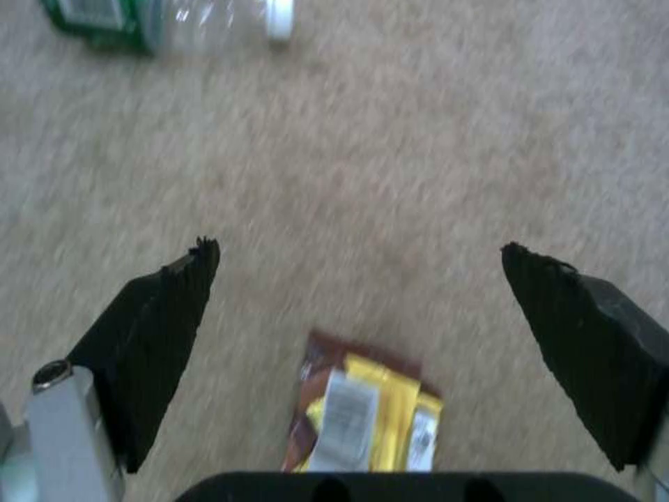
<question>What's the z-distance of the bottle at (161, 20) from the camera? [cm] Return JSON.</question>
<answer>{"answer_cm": 22.5}</answer>
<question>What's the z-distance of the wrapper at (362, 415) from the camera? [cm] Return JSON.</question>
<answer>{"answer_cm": 16.6}</answer>
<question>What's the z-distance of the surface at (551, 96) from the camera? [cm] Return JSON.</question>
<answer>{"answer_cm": 27.2}</answer>
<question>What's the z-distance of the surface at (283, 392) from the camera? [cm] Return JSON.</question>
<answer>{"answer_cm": 17.5}</answer>
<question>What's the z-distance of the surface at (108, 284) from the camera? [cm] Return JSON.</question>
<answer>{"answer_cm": 18.2}</answer>
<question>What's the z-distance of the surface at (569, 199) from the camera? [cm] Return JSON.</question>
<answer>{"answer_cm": 23.9}</answer>
